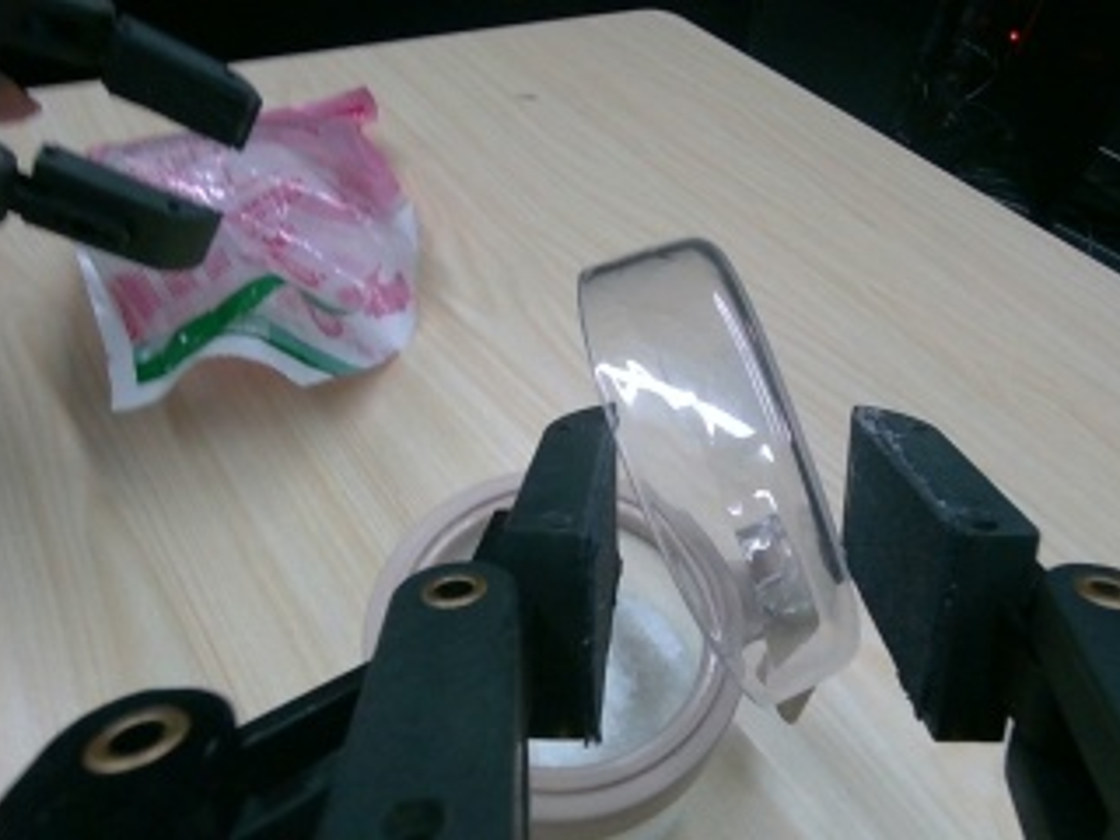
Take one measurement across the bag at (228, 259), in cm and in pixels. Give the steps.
Real span ≈ 12.5 cm
Edges: (89, 291), (413, 218)
Apparent span = √((413 − 89)² + (291 − 218)²) = 332 px
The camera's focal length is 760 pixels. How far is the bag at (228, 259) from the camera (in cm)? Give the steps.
Distance from the camera = focal length × real span ÷ apparent span = 760 × 12.5 ÷ 332 = 28.6 cm
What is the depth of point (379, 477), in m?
0.29
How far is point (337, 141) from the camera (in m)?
0.36
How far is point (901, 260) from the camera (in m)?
0.45
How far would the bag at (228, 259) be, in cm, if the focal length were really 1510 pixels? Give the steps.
Distance from the camera = focal length × real span ÷ apparent span = 1510 × 12.5 ÷ 332 = 56.9 cm
